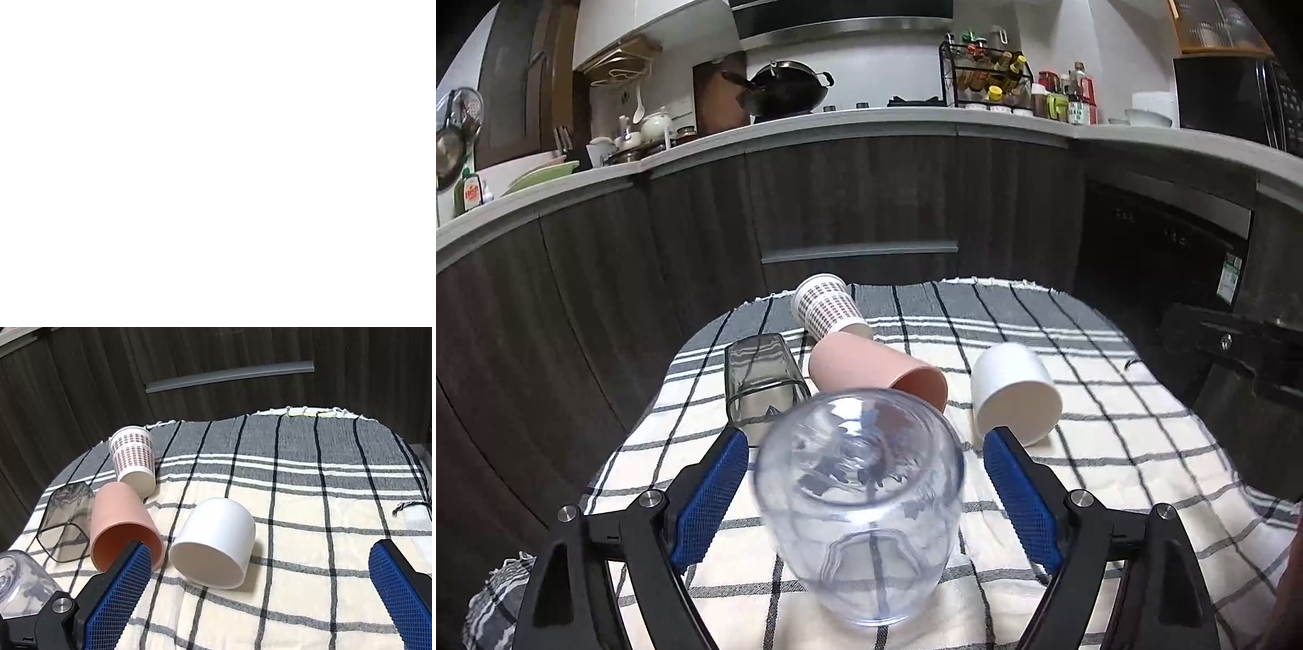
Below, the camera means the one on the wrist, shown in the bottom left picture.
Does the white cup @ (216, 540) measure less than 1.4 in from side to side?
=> No
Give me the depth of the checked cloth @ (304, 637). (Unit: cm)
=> 20.5 cm
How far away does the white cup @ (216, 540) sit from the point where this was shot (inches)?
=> 8.9 in
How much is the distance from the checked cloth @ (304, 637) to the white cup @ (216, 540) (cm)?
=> 10.6 cm
